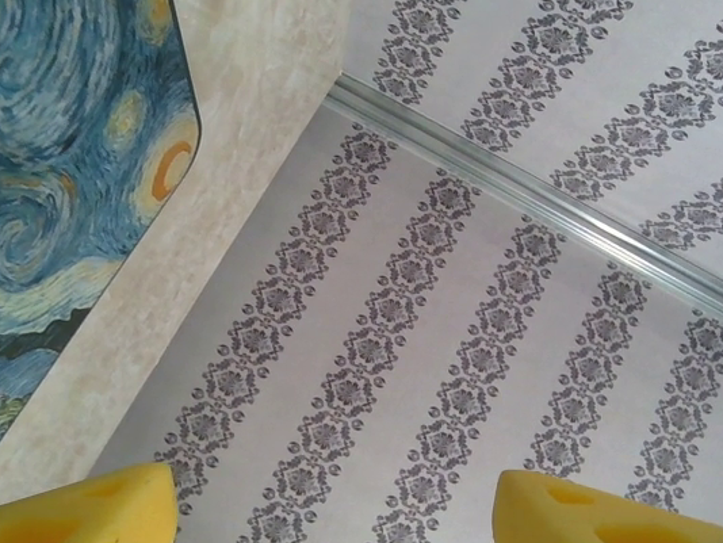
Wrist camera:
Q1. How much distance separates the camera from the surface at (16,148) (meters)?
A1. approx. 0.092 m

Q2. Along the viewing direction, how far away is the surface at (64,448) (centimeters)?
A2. approx. 40.9 cm

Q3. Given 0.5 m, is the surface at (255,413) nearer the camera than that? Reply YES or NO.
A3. NO

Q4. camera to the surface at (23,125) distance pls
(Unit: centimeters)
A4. approx. 9.1 cm

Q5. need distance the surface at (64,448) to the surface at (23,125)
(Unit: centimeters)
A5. approx. 40.3 cm

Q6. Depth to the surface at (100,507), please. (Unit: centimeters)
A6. approx. 7.0 cm

